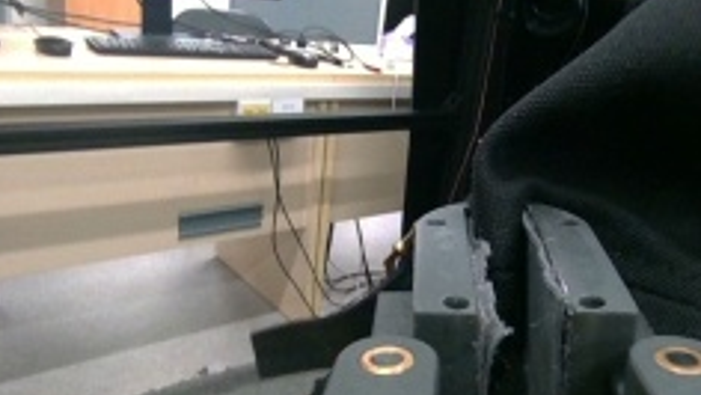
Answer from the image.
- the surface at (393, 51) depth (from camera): 2.07 m.
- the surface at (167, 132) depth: 1.11 m.
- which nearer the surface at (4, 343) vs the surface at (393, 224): The surface at (4, 343).
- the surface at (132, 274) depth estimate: 2.06 m.
